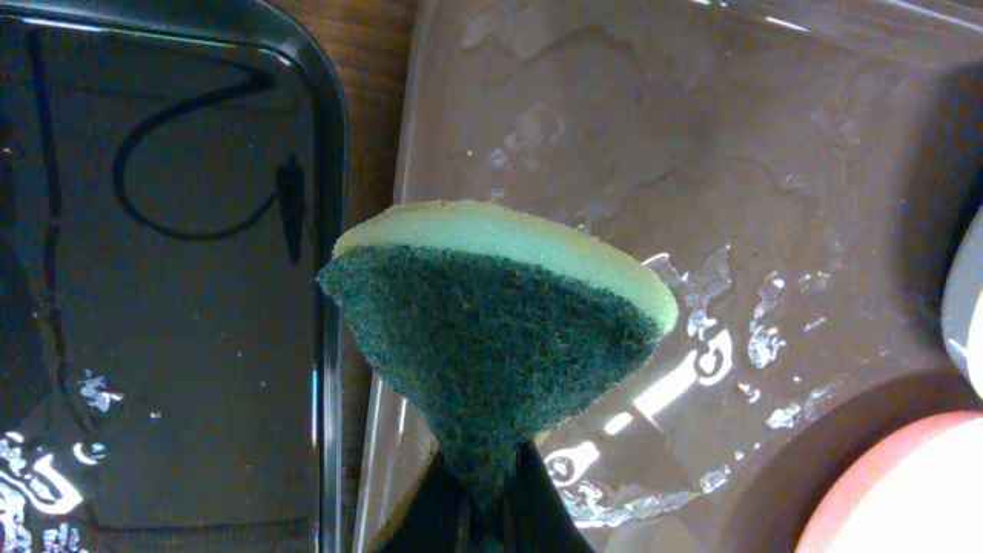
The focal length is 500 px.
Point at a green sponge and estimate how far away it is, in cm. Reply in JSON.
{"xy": [507, 315], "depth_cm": 7.1}
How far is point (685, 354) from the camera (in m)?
0.209
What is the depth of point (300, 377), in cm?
17.1
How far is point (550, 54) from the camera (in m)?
0.156
